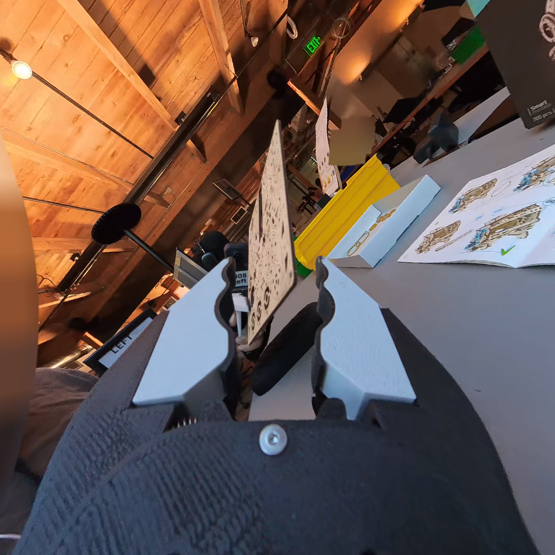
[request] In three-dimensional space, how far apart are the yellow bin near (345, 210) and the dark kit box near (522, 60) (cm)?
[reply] around 33.4 cm
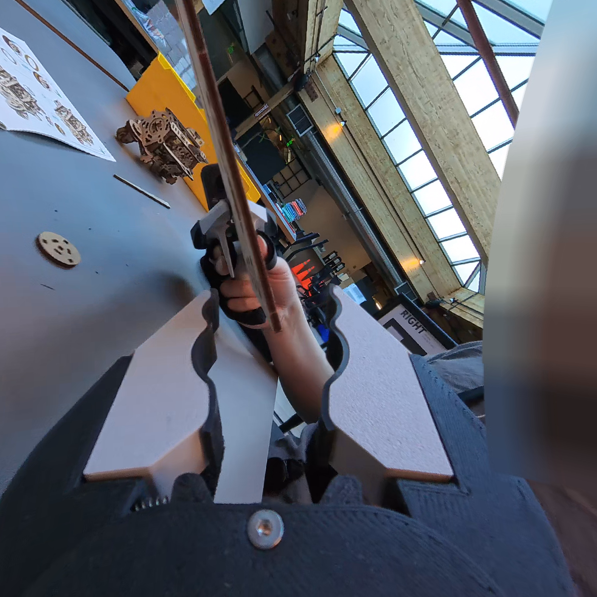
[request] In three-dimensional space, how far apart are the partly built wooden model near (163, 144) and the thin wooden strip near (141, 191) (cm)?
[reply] around 8.9 cm
